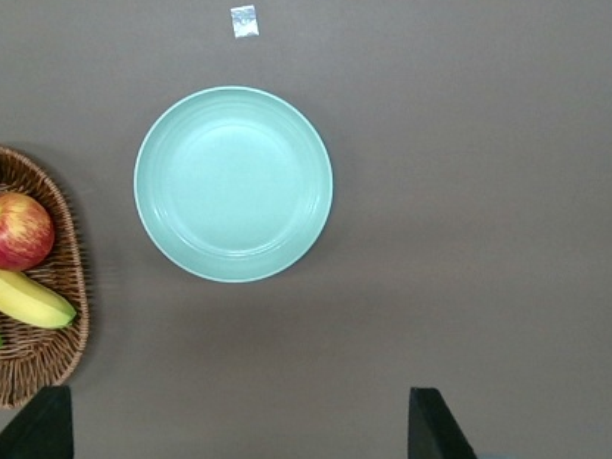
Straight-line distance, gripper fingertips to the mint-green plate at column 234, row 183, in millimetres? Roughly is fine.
432 mm.
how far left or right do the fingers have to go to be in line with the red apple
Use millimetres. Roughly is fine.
Left 240 mm.
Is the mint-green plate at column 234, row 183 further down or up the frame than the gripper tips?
Up.
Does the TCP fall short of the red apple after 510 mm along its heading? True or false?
False.
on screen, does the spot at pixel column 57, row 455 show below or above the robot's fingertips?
Below.
